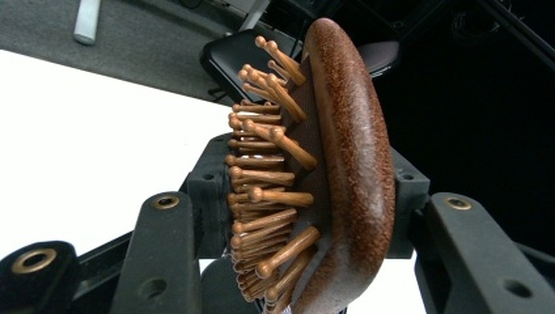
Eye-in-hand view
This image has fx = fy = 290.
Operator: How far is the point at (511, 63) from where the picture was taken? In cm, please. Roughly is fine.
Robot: It's about 97 cm away.
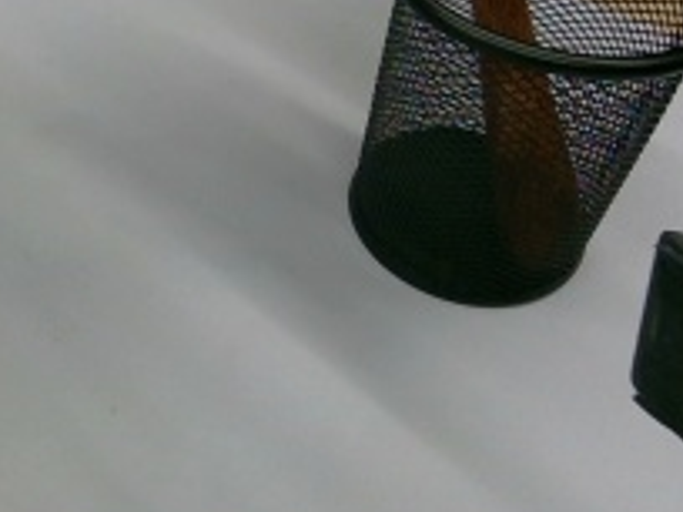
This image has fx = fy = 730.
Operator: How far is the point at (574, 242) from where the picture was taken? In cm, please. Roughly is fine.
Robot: It's about 24 cm away.
